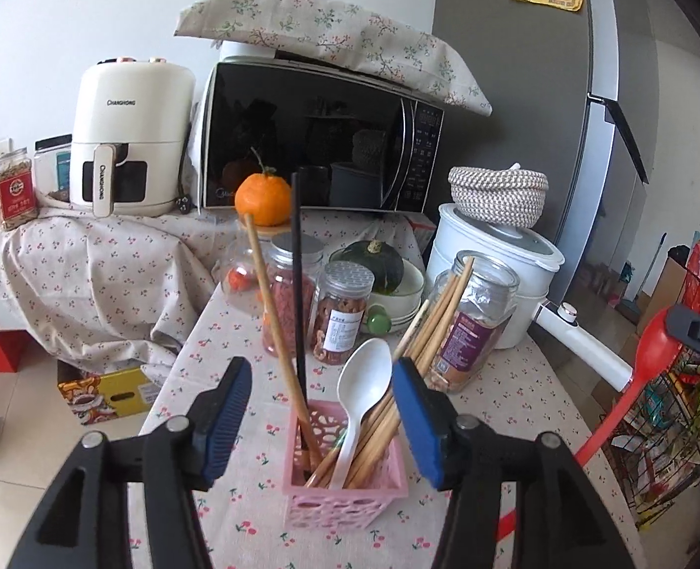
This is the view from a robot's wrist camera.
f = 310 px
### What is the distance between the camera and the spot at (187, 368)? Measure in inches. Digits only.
12.0

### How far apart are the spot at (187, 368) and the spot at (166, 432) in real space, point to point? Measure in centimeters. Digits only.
28.4

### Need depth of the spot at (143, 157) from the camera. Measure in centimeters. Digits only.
38.7

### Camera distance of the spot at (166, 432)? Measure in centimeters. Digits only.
6.4

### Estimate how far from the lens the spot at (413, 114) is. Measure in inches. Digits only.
20.0

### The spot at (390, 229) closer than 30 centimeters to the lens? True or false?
false

